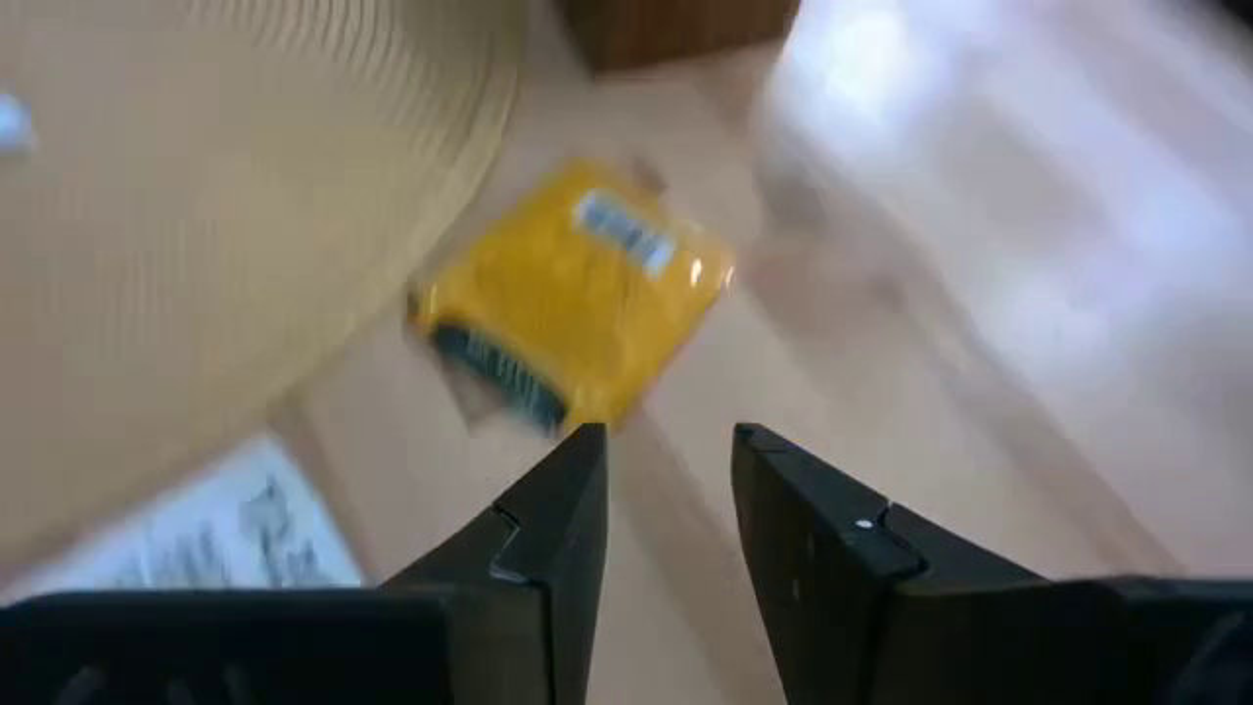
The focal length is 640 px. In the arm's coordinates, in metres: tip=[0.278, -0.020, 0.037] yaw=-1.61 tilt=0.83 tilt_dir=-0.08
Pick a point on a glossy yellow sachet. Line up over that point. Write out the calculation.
Glossy yellow sachet: pixel (562, 306)
Going straight down, the gripper lands at: (658, 523)
Offset right in the picture ≈ -0.024 m
Offset up in the picture ≈ 0.056 m
Picture right, in the arm's axes = (cos(yaw), sin(yaw)) = (cos(-1.61), sin(-1.61)) = (-0.039, -0.999)
Picture up, in the arm's axes = (-sin(yaw), cos(yaw)) = (0.999, -0.039)
Move = offset right * picture right + offset up * picture up = -0.024 * (-0.039, -0.999) + 0.056 * (0.999, -0.039) = (0.057, 0.022) m
New position = tip + move = (0.278, -0.020) + (0.057, 0.022) = (0.335, 0.002) m
Length of the move = sqrt(0.057^2 + 0.022^2) = 0.061 m
Lined up to begin with (within 0.02 m)? 0.061 >= 0.02, so no
